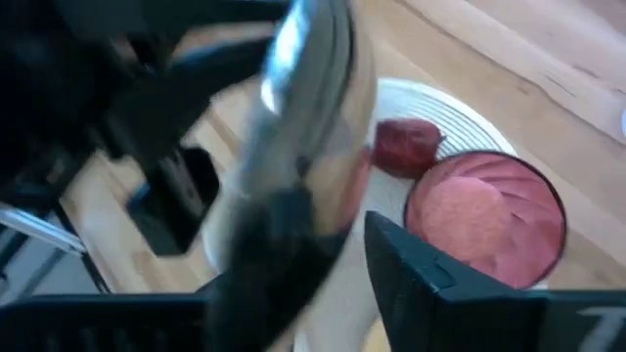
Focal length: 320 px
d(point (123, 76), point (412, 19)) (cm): 35.8
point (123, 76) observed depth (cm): 11.9
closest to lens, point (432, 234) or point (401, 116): point (432, 234)
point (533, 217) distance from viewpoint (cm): 20.6
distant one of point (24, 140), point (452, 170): point (452, 170)
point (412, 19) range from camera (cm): 38.0
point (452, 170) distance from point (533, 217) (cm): 6.1
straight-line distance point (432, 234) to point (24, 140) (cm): 26.3
